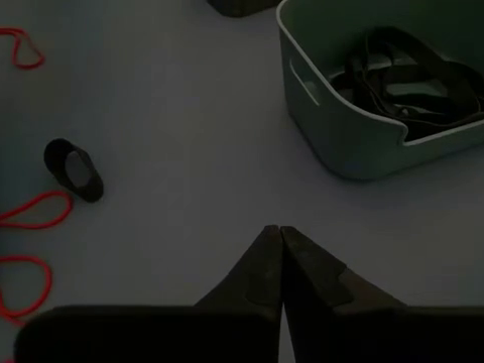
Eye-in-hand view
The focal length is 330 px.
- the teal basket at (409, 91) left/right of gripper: Right.
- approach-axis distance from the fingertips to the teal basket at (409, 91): 21.5 centimetres.
